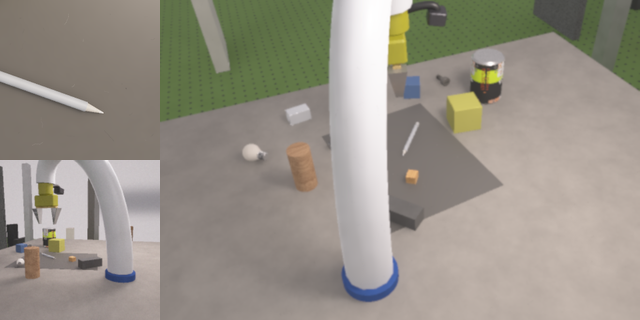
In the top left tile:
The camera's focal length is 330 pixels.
distance from camera to the pen at (32,87) in cm? No need to be exact.
27 cm
how far away is the surface at (91,31) from the camera in this shot
(in cm) No need to be exact.
27 cm
Compute the depth of the surface at (32,105) in camera coordinates. (in cm) No need to be exact.
28 cm
